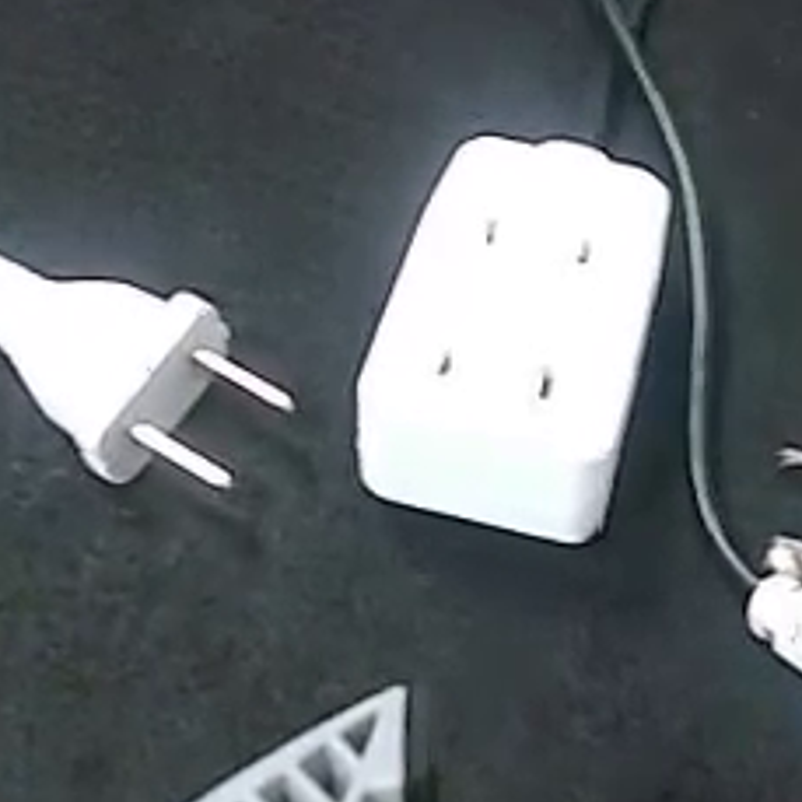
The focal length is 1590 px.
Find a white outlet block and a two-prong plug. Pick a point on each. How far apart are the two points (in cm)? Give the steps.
White outlet block: pixel (509, 344), depth ≈ 18.6 cm
Two-prong plug: pixel (110, 358), depth ≈ 19.4 cm
Offset across the image ≈ 4.9 cm
Depth offset = 19.4 - 18.6 = 0.8 cm
Total distance = sqrt(offset across the image^2 + depth offset^2) = sqrt(4.9^2 + 0.8^2) = 5.0 cm
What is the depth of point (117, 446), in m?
0.194
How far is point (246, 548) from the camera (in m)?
0.196
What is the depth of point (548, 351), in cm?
18.6
